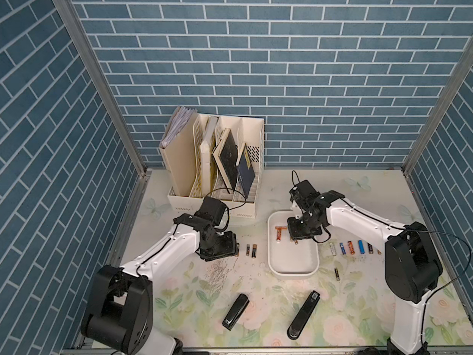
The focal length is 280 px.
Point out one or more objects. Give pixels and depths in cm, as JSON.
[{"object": "long black stapler", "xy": [298, 322], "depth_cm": 78.8}, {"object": "dark blue notebook", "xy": [246, 176], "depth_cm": 104.4}]
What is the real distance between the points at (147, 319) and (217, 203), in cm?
32.6
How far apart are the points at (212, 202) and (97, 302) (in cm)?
34.2
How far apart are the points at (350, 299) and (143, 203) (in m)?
0.85
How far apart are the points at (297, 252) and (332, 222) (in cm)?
33.1
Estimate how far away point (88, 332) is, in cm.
44.6
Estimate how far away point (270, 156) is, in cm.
123.9
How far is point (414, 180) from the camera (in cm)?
124.1
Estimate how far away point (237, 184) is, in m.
1.06
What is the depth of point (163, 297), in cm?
87.5
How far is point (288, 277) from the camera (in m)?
0.91
